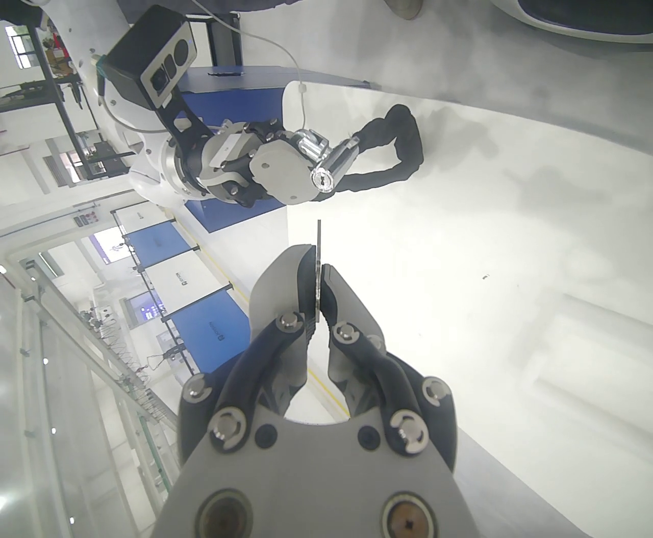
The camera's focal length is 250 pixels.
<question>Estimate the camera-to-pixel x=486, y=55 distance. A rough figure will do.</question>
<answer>0.7 metres</answer>
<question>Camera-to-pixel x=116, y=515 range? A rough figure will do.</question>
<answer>3.5 metres</answer>
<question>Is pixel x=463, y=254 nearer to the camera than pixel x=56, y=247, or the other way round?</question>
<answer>pixel x=463, y=254</answer>
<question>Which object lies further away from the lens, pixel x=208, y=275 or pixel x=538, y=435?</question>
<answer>pixel x=208, y=275</answer>
